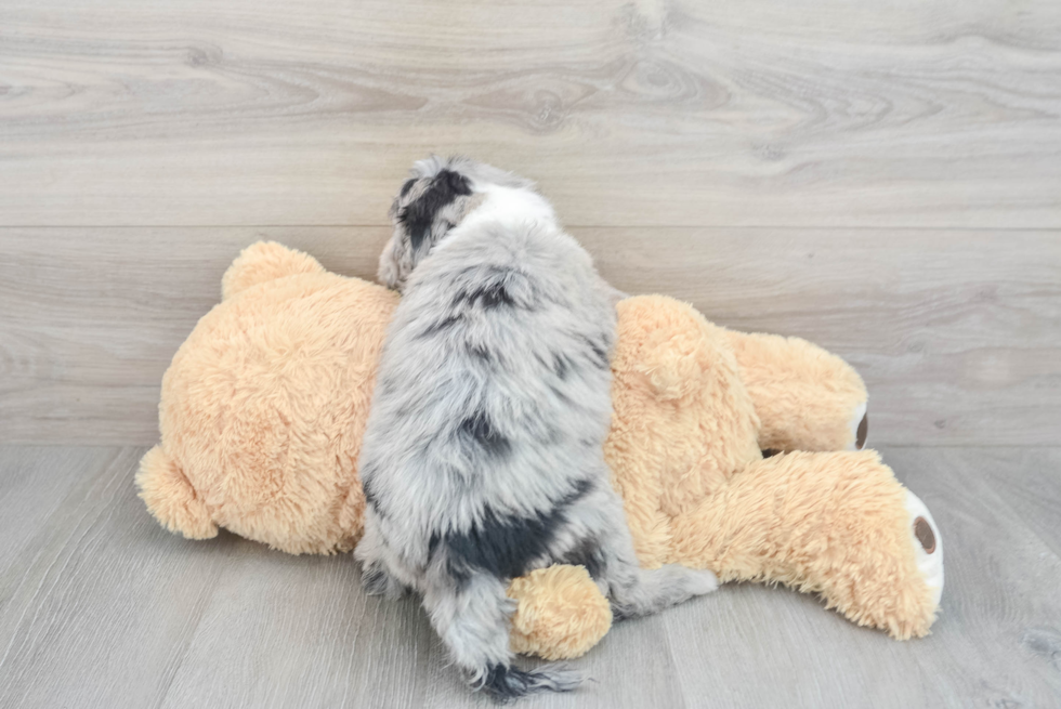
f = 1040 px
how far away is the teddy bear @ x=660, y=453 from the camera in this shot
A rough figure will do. 33 inches
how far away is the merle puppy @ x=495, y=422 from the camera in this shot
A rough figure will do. 29 inches
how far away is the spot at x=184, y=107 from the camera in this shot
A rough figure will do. 36 inches
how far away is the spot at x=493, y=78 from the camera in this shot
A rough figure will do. 35 inches
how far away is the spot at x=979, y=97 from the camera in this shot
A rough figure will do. 36 inches
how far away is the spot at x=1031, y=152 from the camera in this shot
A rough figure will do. 37 inches
